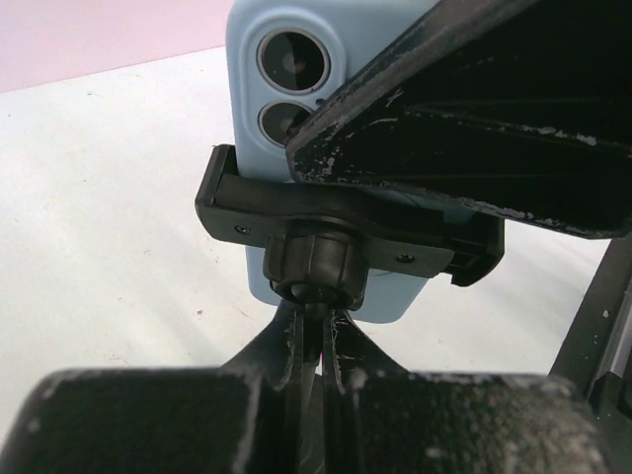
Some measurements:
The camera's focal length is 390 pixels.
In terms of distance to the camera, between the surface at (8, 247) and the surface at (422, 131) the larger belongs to the surface at (8, 247).
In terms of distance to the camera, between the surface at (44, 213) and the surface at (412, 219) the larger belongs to the surface at (44, 213).
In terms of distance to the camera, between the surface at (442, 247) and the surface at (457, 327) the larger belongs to the surface at (457, 327).
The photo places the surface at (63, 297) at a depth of 0.316 m.
